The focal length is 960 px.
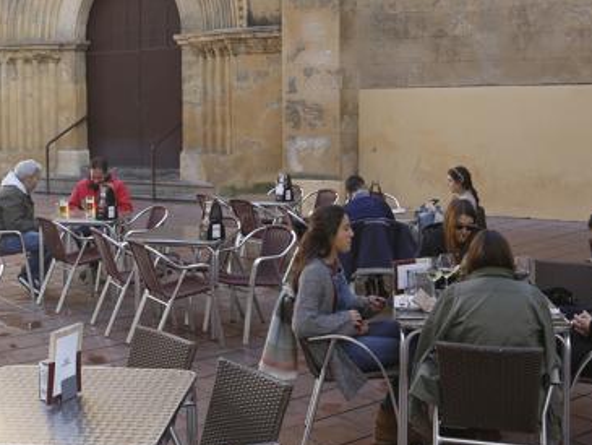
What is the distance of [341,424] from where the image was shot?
15.6 feet

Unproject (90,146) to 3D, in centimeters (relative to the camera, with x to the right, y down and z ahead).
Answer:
(-369, -135, 1730)

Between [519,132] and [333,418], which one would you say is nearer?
[333,418]

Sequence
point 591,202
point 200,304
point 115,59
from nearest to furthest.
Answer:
point 200,304, point 591,202, point 115,59

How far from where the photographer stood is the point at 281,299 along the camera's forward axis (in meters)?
4.29

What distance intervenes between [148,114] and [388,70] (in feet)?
16.7

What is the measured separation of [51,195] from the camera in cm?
1577

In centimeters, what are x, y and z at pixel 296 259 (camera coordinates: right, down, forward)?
(0, 17, 434)

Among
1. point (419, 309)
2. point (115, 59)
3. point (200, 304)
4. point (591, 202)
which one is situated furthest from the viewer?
point (115, 59)

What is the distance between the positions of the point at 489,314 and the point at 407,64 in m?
9.95

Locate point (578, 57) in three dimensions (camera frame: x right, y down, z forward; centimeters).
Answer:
(350, -204, 1187)

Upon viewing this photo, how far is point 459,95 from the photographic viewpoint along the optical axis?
12.8 metres

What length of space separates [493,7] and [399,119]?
1980 millimetres

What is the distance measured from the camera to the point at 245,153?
1442 centimetres

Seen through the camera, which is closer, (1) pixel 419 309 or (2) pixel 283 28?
(1) pixel 419 309

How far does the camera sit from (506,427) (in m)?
3.48

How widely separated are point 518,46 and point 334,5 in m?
2.50

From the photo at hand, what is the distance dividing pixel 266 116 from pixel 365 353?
33.9 feet

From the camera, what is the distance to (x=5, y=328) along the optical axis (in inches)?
270

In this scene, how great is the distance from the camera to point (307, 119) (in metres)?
13.2

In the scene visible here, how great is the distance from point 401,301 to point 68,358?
5.97 feet

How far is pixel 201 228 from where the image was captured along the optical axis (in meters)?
6.90

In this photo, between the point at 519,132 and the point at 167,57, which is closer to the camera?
the point at 519,132
